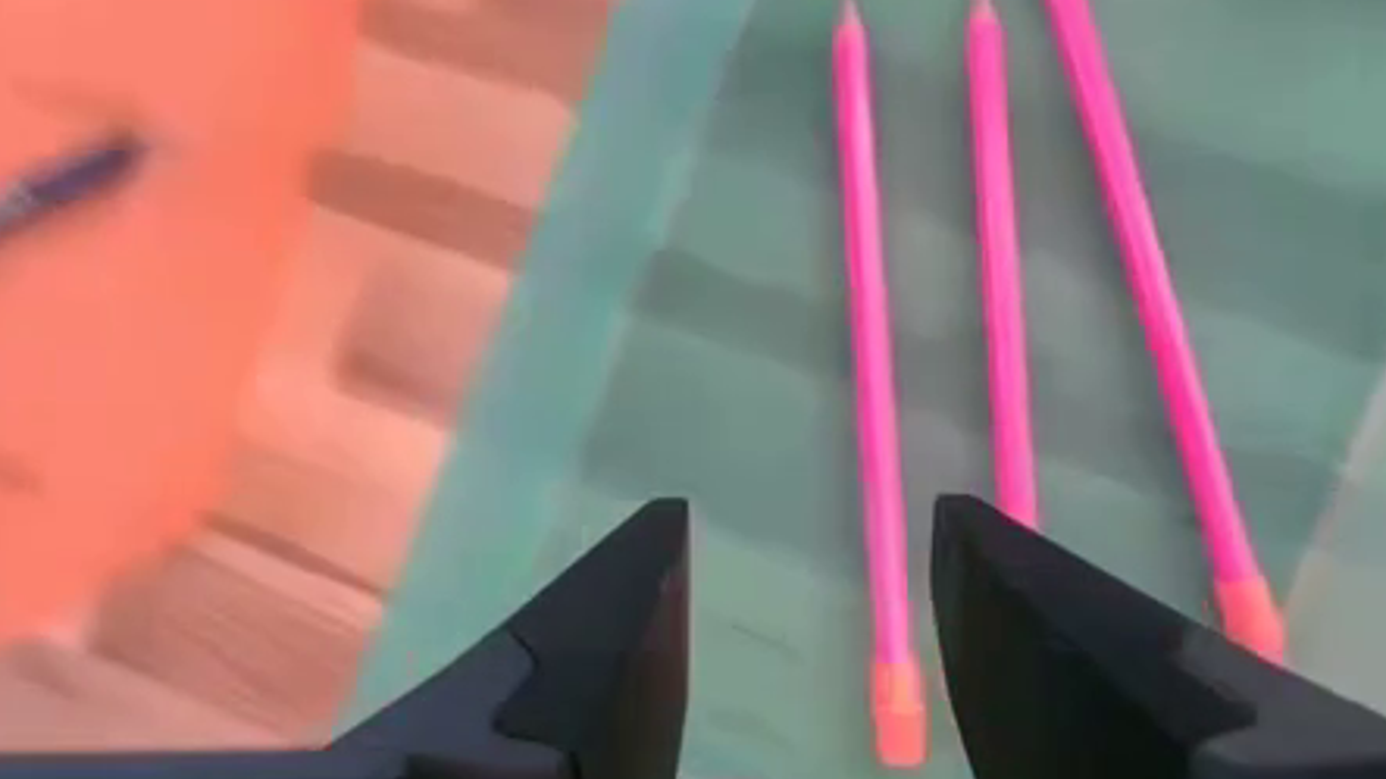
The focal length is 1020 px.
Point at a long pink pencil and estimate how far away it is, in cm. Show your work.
Position in the image: (899, 674)
Edge pixels: (839, 17), (902, 765)
Size in the image = sqrt((902 - 839)**2 + (765 - 17)**2) = 751 px
True size ~ 17.8 cm
Depth = focal length * true size / size in the image = 1020 * 17.8 / 751 = 24.2 cm
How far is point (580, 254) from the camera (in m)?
0.254
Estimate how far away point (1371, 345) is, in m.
0.232
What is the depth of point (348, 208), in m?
0.262
